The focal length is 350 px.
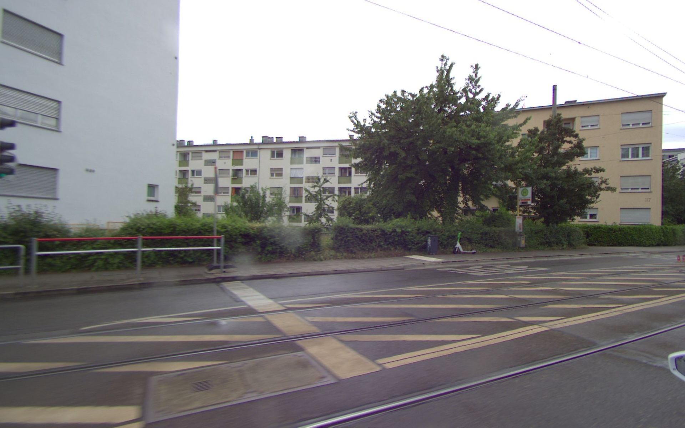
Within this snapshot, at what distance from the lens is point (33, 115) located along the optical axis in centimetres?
1650

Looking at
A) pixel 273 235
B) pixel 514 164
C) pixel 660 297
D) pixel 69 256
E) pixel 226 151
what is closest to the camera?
pixel 660 297

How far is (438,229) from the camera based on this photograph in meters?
17.6

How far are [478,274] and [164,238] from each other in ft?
32.1

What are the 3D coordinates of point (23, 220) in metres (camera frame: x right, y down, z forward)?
(-8.80, 0.10, 9.60)

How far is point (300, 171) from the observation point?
52.2 meters

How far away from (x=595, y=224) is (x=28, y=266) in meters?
34.0

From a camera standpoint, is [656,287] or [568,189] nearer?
[656,287]

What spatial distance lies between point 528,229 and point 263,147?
136 ft

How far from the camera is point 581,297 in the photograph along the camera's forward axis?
7004mm

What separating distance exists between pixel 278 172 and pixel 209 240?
4198cm

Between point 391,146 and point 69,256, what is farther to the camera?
point 391,146

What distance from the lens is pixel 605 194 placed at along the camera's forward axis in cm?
3210

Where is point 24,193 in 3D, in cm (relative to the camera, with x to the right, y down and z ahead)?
(-1267, -87, 1386)

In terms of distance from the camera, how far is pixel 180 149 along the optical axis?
58.1 meters

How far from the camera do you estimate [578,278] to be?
31.3ft

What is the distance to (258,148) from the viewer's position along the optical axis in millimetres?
53724

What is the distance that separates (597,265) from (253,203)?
687 inches

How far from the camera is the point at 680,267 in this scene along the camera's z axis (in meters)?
12.4

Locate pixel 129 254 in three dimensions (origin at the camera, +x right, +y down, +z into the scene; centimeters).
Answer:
(-668, 112, 1088)

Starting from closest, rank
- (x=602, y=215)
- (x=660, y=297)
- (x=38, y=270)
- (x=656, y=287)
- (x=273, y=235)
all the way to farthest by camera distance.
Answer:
(x=660, y=297) → (x=656, y=287) → (x=38, y=270) → (x=273, y=235) → (x=602, y=215)

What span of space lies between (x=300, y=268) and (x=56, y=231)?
701 cm

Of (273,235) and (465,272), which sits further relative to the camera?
(273,235)
